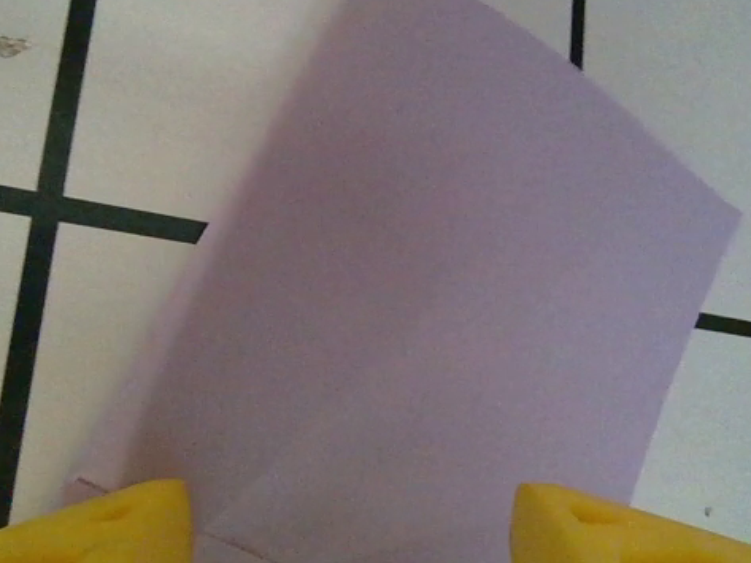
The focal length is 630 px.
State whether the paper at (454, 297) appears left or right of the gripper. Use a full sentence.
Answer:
With respect to the fingers, the paper at (454, 297) is located on the right.
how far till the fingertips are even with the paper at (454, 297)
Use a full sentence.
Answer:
Looking down the gripper's axis, the fingertips are behind the paper at (454, 297) by 4.0 cm.
